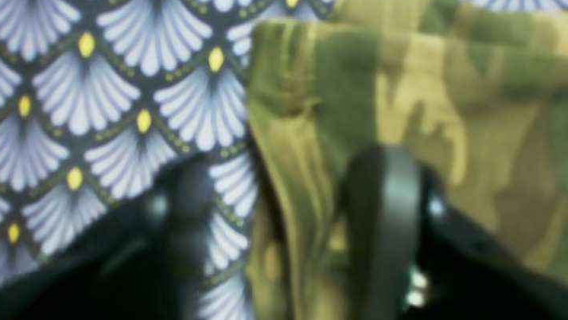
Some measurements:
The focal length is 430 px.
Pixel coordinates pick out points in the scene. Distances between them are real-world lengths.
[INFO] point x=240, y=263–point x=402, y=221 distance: 5.5 cm
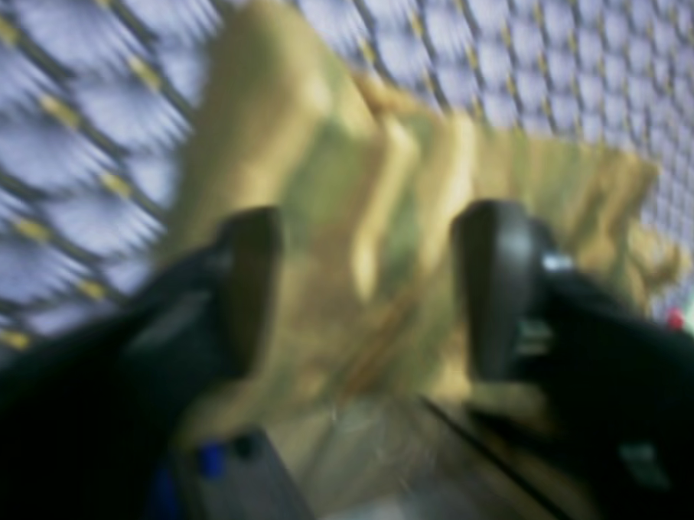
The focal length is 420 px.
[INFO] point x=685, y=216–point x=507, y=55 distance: 32.6 cm
